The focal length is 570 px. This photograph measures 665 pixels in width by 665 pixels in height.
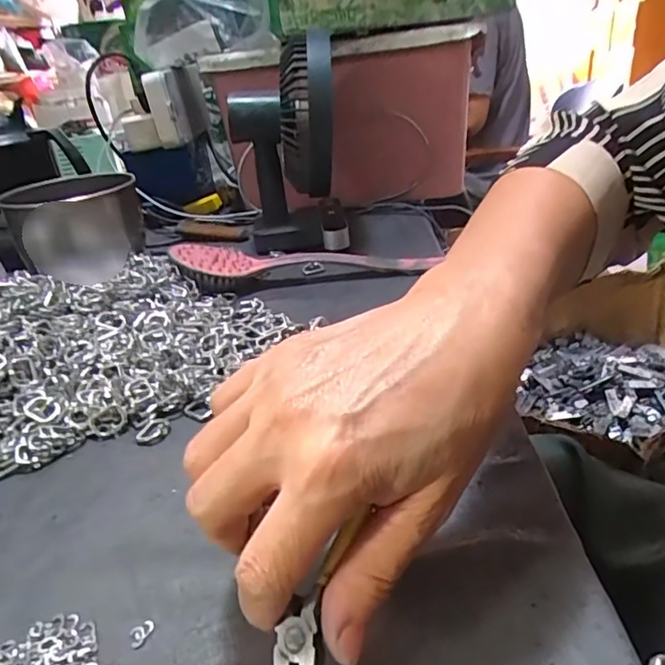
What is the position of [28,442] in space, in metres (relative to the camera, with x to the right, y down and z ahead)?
(-0.186, 0.067, 0.346)

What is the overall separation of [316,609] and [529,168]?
233mm

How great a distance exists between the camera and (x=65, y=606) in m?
0.241

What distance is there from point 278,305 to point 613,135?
0.296 m

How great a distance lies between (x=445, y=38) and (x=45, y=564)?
660 mm

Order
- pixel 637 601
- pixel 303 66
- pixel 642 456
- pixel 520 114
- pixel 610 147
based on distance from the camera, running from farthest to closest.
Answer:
pixel 520 114 > pixel 303 66 > pixel 642 456 > pixel 637 601 > pixel 610 147

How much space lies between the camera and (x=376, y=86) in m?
0.684

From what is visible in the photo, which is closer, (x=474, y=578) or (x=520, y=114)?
(x=474, y=578)

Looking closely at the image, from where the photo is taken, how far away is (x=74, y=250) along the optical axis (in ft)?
1.925

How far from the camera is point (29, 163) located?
65.1 cm

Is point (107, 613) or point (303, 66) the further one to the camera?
point (303, 66)

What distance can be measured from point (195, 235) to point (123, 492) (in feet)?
1.534

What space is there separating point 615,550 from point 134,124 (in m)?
0.698

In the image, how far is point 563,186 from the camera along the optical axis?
27.7cm

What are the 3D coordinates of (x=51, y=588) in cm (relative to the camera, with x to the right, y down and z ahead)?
(-12.5, 11.4, 25.2)

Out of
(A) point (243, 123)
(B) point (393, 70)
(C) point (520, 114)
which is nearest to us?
(A) point (243, 123)

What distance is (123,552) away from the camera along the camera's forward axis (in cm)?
26.6

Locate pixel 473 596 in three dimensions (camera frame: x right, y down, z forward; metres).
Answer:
(0.057, 0.106, 0.227)

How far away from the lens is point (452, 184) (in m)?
0.765

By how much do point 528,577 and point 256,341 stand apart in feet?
0.870

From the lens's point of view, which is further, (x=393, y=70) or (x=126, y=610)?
(x=393, y=70)

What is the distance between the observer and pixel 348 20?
2.098ft

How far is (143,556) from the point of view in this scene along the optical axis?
0.859 ft
